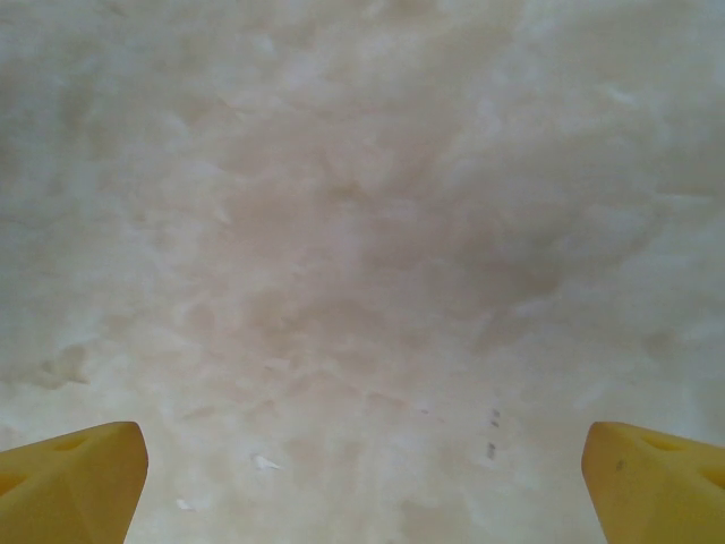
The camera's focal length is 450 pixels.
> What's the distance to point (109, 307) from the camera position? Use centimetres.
29.2 centimetres
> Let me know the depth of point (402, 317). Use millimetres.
225 millimetres
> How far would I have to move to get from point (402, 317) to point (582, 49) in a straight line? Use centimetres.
17.1 centimetres
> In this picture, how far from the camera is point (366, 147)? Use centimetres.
26.1 centimetres
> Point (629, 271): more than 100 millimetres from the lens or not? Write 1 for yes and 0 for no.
1
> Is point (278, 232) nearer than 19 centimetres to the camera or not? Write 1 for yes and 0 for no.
0
